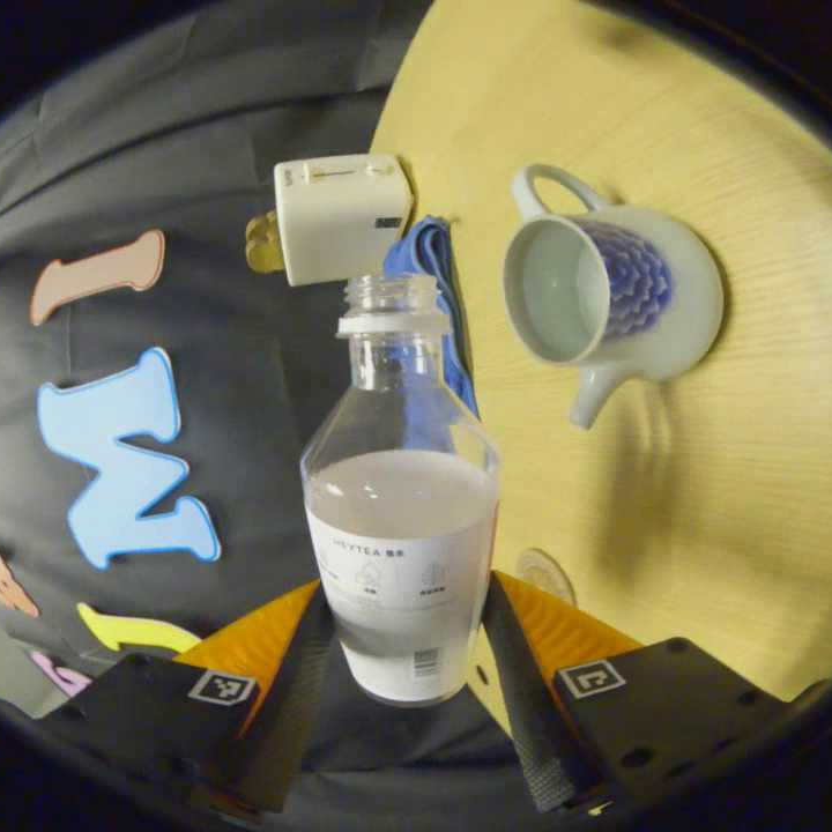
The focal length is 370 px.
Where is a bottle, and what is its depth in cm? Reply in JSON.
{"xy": [401, 463], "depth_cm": 9.5}
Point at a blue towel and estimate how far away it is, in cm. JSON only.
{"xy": [417, 255], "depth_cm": 31.1}
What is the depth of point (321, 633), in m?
0.108
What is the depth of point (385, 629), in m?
0.103
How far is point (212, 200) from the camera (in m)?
0.491
